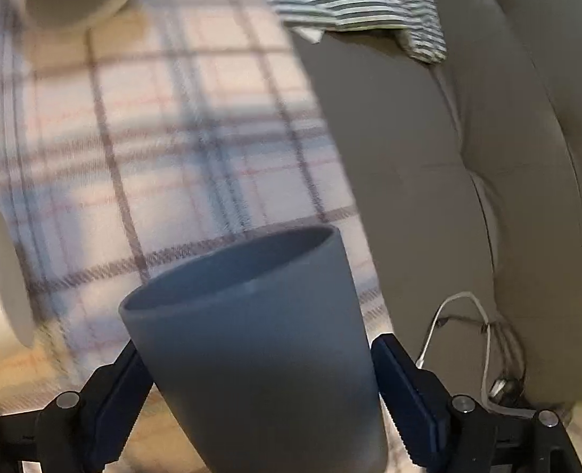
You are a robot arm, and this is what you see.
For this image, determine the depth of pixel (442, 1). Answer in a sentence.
Measured from the camera, pixel (442, 1) is 20.9 in away.
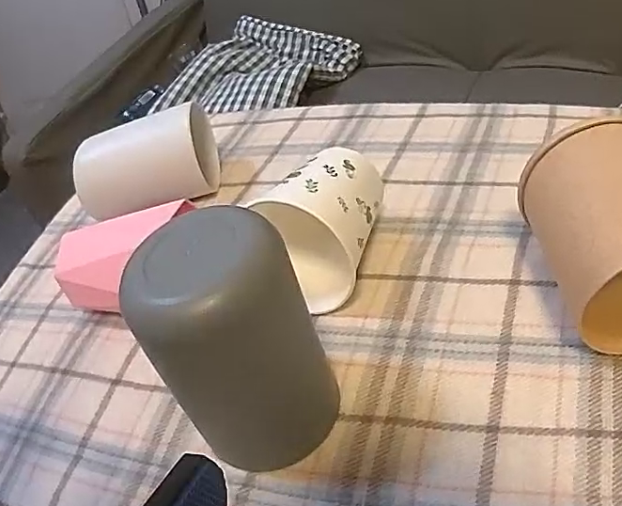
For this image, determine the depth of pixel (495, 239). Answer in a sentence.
Measured from the camera, pixel (495, 239) is 12.9 in away.
